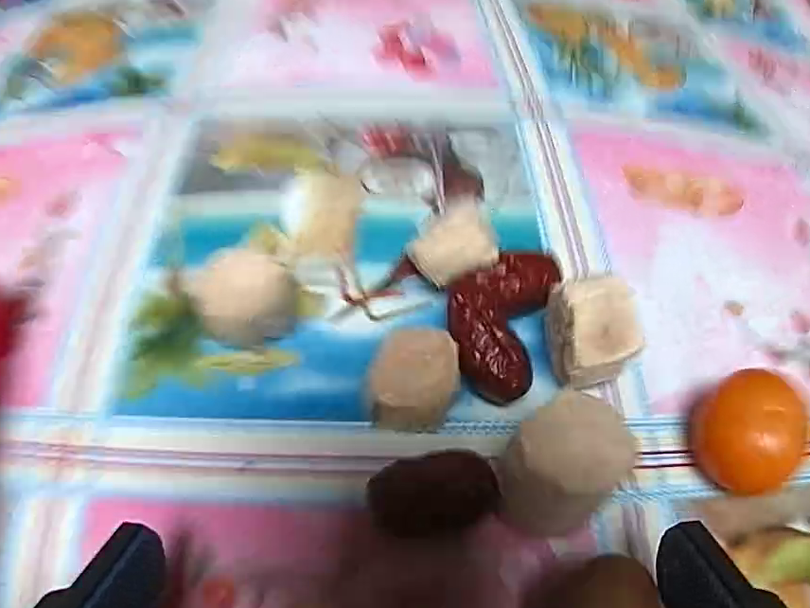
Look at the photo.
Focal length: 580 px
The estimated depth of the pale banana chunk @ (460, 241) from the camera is 14.4 centimeters.
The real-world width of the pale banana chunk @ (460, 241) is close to 2.2 centimeters.
